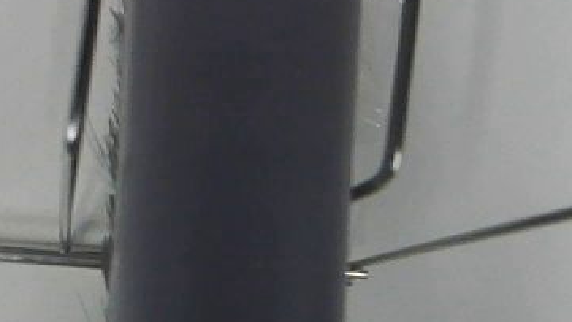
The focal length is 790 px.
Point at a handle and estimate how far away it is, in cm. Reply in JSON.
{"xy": [228, 291], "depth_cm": 9.7}
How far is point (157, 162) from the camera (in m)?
0.101
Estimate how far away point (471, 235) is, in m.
0.223
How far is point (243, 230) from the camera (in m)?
0.098
